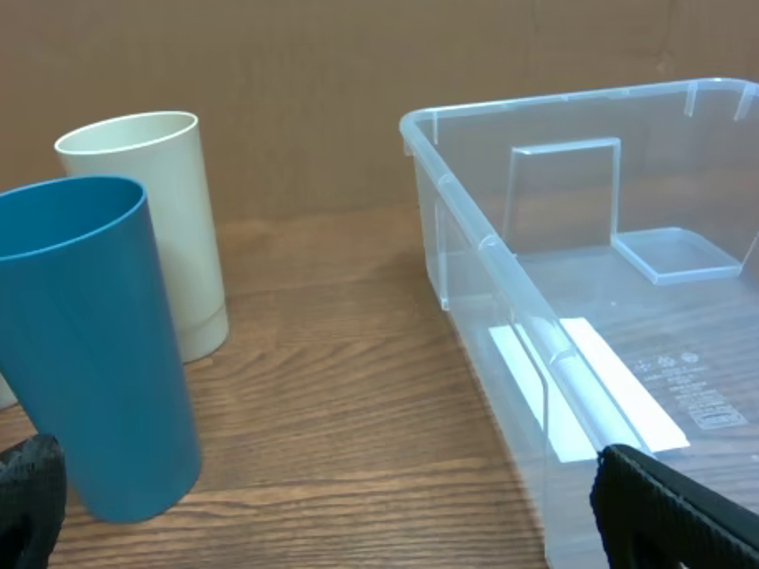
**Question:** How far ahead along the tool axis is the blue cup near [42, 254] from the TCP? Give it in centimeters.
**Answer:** 11.1 cm along the approach axis.

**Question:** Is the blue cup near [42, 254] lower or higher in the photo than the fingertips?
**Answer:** The blue cup near [42, 254] is higher in the photo.

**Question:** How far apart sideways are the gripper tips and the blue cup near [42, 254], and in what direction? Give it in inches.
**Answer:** Probably 4.3 in left.

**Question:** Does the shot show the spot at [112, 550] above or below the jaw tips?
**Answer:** The spot at [112, 550] appears below the jaw tips in the shot.

